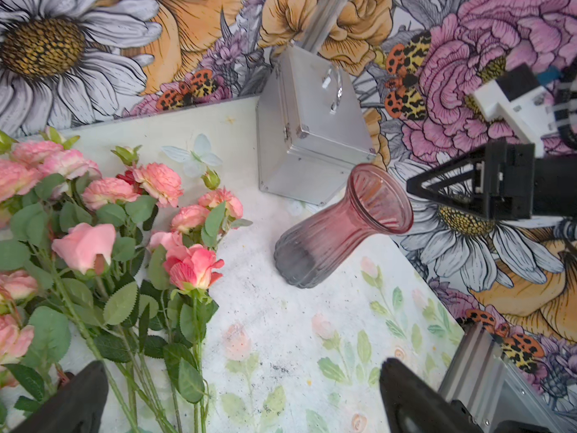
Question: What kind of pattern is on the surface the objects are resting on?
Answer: A floral print

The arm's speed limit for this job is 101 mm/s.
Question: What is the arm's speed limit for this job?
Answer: 101 mm/s

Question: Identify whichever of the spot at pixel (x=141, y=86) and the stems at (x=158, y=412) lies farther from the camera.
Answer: spot at pixel (x=141, y=86)

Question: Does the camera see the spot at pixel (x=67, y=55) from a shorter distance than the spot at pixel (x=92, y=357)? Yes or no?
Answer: No

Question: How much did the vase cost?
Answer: The photo doesn't show the vase's price, so I can't tell.

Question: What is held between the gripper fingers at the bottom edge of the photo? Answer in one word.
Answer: Nothing

